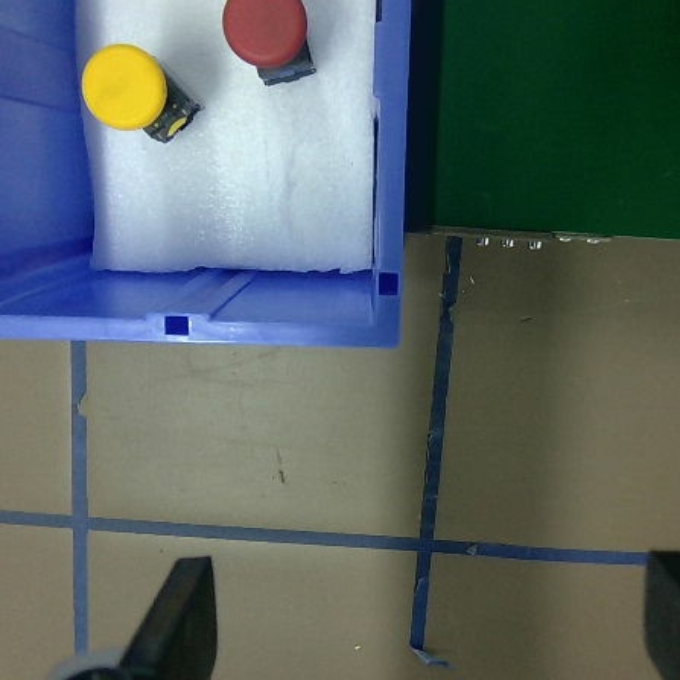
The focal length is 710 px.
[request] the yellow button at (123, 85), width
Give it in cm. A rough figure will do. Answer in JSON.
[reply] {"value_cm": 4}
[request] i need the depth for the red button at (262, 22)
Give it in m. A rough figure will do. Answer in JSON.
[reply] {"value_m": 0.32}
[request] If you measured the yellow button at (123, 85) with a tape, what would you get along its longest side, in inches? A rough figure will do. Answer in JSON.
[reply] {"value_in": 2}
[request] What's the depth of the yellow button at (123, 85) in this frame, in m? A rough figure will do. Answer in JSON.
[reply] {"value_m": 0.32}
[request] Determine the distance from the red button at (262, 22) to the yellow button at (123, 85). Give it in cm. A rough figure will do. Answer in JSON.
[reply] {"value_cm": 7}
